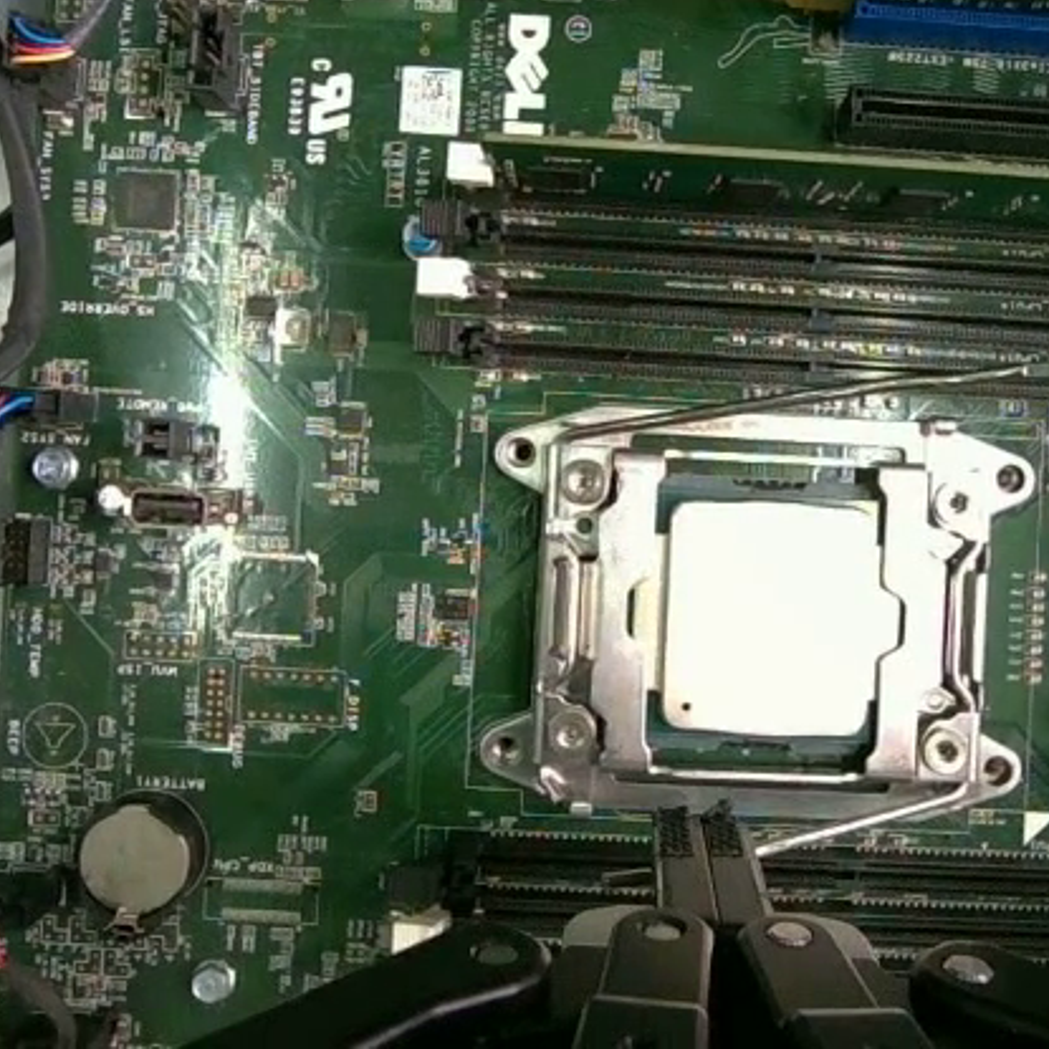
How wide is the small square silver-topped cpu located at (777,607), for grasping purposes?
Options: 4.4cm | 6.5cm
4.4cm

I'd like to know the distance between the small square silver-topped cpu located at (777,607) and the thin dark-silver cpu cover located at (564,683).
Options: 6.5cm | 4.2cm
4.2cm

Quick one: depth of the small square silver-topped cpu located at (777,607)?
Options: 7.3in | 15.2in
7.3in

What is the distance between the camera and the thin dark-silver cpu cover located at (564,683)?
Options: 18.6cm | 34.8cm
18.6cm

